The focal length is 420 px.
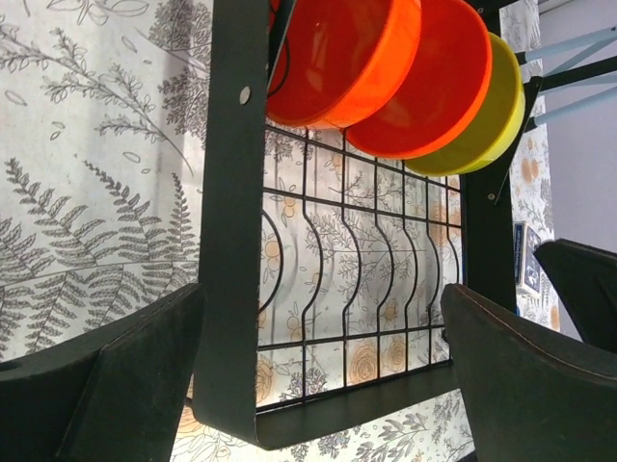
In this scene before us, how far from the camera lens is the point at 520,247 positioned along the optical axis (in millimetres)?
525

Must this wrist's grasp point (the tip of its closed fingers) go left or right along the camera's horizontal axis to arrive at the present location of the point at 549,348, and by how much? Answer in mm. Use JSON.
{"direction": "right", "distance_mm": 43}

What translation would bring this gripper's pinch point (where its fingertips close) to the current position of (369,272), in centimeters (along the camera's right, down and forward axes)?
(4.4, 1.4, 18.4)

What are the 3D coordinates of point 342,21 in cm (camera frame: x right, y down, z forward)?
(2.0, -12.1, 23.8)

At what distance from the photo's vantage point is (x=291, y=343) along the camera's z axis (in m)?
0.27

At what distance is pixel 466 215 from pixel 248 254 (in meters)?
0.29

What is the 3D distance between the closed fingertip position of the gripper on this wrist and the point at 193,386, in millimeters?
93

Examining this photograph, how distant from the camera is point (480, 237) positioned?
0.39 m

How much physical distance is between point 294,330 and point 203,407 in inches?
3.78

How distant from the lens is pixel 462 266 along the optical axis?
403mm

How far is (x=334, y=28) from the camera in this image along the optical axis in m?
0.24

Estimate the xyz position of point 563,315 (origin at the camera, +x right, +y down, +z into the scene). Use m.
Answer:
(0.422, 0.140, 0.656)

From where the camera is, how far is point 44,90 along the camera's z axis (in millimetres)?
192

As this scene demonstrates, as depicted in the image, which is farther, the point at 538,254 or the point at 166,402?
the point at 538,254

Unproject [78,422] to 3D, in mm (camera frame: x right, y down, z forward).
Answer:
(-41, 34, 75)

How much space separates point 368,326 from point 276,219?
12.0 cm

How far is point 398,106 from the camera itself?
10.89 inches

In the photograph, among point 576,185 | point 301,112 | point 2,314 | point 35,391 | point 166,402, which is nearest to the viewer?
point 35,391

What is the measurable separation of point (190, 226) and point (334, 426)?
131 mm

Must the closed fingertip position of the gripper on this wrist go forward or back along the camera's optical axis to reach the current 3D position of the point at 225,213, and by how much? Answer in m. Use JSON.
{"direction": "forward", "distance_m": 0.043}

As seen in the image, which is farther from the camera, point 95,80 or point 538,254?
point 538,254

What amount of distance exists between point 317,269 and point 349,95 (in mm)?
132

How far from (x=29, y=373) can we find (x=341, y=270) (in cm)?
25.3

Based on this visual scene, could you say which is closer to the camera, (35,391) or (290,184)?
(35,391)

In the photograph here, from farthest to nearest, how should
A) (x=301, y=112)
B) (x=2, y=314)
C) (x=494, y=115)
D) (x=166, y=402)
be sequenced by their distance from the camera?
1. (x=494, y=115)
2. (x=301, y=112)
3. (x=2, y=314)
4. (x=166, y=402)

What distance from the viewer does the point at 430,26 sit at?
10.39 inches

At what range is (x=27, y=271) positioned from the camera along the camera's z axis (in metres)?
0.18
